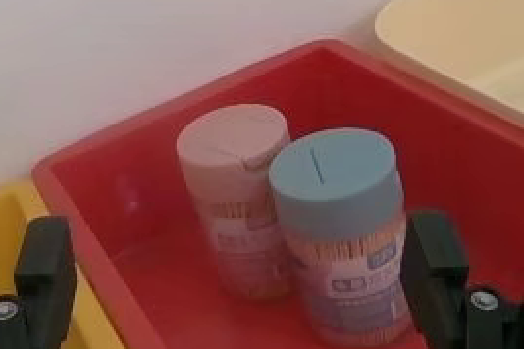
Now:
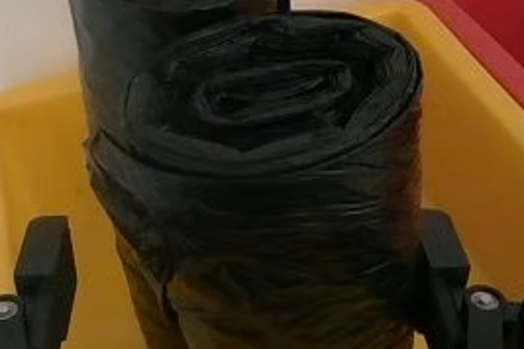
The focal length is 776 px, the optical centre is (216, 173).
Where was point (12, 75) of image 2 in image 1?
out of view
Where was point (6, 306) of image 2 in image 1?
on the gripper
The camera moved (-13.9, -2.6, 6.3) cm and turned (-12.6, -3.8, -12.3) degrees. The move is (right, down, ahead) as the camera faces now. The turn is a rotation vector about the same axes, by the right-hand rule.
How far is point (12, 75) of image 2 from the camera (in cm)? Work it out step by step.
Same point in image 1: out of view, so can't triangulate
Depth ≈ 30.0 cm
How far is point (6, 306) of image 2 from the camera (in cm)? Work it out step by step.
Same point in image 1: it moves with the camera, so can't triangulate
Depth ≈ 15.0 cm
